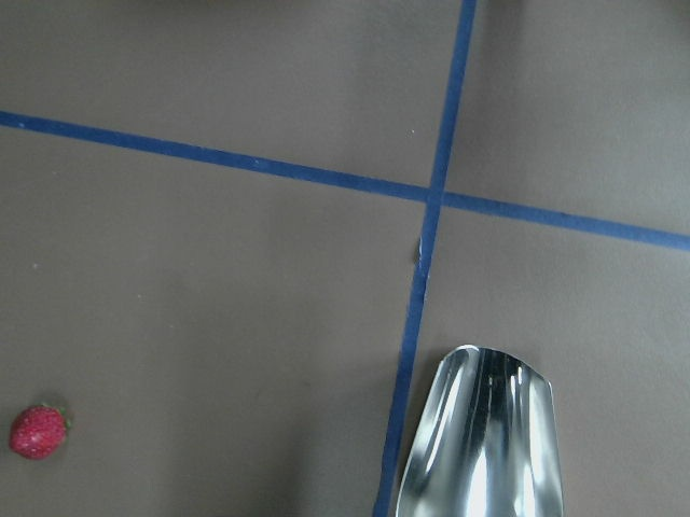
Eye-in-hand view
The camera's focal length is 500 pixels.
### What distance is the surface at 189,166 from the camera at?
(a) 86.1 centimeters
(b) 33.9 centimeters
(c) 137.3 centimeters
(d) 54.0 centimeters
b

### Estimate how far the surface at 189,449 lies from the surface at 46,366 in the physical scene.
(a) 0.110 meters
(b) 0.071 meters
a

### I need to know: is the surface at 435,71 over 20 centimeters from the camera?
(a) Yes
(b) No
a

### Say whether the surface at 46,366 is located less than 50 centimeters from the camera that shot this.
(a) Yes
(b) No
a

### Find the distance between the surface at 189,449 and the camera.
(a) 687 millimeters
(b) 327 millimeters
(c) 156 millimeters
b

